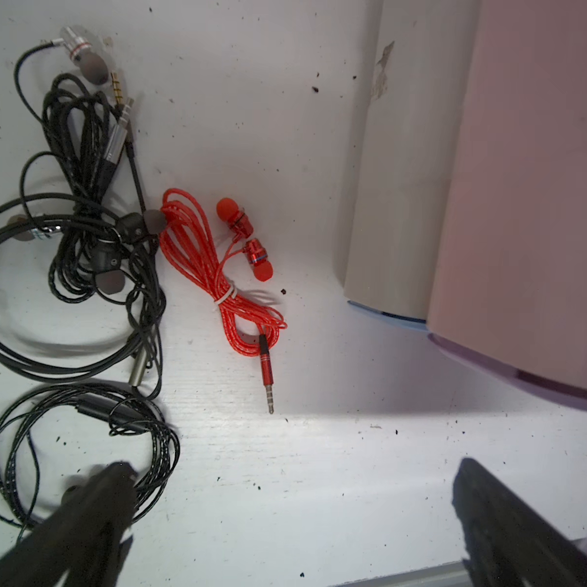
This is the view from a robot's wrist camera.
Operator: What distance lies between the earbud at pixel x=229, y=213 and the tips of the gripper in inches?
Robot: 5.2 inches.
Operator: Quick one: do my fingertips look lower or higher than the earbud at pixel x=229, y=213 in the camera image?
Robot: Lower.
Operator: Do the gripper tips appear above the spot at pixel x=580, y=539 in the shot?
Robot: Yes.
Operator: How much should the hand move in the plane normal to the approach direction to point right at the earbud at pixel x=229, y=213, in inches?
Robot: Left: 1.4 inches / up: 1.6 inches.
